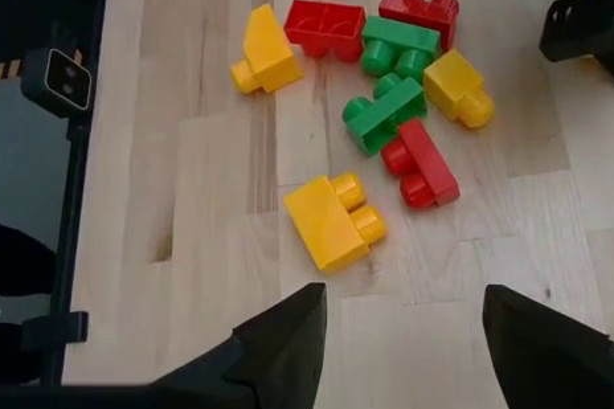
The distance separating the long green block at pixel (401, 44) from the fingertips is 28.7 cm.
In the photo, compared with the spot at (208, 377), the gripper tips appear higher.
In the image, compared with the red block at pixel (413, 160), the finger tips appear lower.
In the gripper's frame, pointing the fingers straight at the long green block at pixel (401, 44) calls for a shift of 1.4 cm right and 7.2 cm up.
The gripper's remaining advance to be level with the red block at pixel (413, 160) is 22.3 cm.
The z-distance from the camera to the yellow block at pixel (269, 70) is 36.2 cm.
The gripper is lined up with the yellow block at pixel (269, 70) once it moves 9.7 cm left and 5.1 cm up.
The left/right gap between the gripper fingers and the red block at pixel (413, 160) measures 2.2 cm right.
